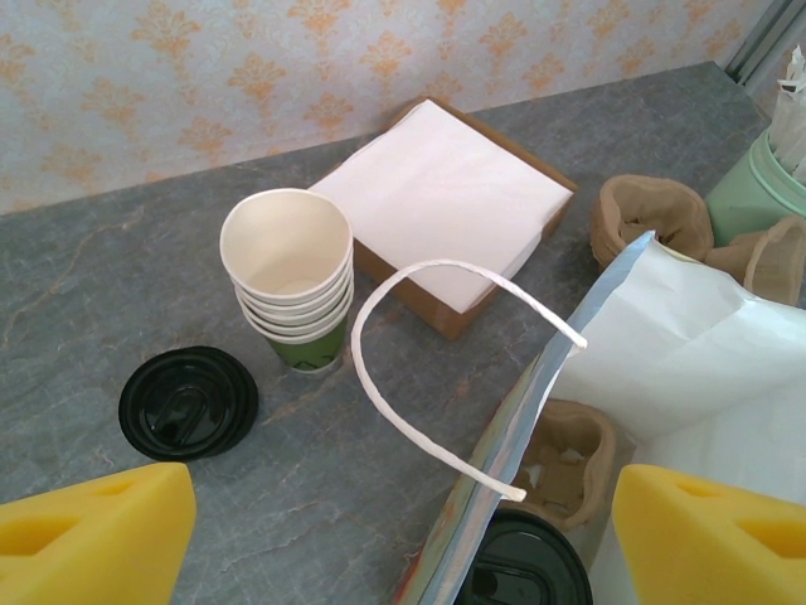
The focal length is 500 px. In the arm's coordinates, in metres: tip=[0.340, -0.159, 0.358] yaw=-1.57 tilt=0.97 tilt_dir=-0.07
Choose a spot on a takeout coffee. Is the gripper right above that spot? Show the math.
Takeout coffee: pixel (523, 571)
Going straight down, the gripper lands at: (366, 561)
Gap right in the image ≈ 0.085 m
Gap up in the image ≈ -0.010 m
Image right, in the arm's axes = (cos(yaw), sin(yaw)) = (cos(-1.57), sin(-1.57)) = (0.001, -1.000)
Image up, in the arm's axes = (-sin(yaw), cos(yaw)) = (1.000, 0.001)
Move = gap right × image right + gap up × image up = 0.085 × (0.001, -1.000) + (-0.010) × (1.000, 0.001) = (-0.010, -0.085) m
Target = tip + move = (0.340, -0.159) + (-0.010, -0.085) = (0.330, -0.244) m
Length of the move = √((-0.010)² + (-0.085)²) = 0.086 m
Lined up (within 0.02 m)? 0.086 ≥ 0.02, so no
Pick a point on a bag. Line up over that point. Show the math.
Bag: pixel (655, 328)
Going straight down, the gripper lands at: (366, 561)
Gap right in the image ≈ 0.151 m
Gap up in the image ≈ 0.106 m
Image right, in the arm's axes = (cos(yaw), sin(yaw)) = (cos(-1.57), sin(-1.57)) = (0.001, -1.000)
Image up, in the arm's axes = (-sin(yaw), cos(yaw)) = (1.000, 0.001)
Move = gap right × image right + gap up × image up = 0.151 × (0.001, -1.000) + 0.106 × (1.000, 0.001) = (0.106, -0.151) m
Target = tip + move = (0.340, -0.159) + (0.106, -0.151) = (0.446, -0.310) m
Length of the move = √(0.106² + (-0.151)²) = 0.184 m
Already lined up (within 0.02 m)? 0.184 ≥ 0.02, so no
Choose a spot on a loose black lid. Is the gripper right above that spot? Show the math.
Loose black lid: pixel (187, 401)
Going straight down, the gripper lands at: (366, 561)
Gap right in the image ≈ -0.150 m
Gap up in the image ≈ 0.113 m
Image right, in the arm's axes = (cos(yaw), sin(yaw)) = (cos(-1.57), sin(-1.57)) = (0.001, -1.000)
Image up, in the arm's axes = (-sin(yaw), cos(yaw)) = (1.000, 0.001)
Move = gap right × image right + gap up × image up = -0.150 × (0.001, -1.000) + 0.113 × (1.000, 0.001) = (0.113, 0.150) m
Target = tip + move = (0.340, -0.159) + (0.113, 0.150) = (0.453, -0.009) m
Length of the move = √(0.113² + 0.150²) = 0.188 m
Lined up (within 0.02 m)? 0.188 ≥ 0.02, so no
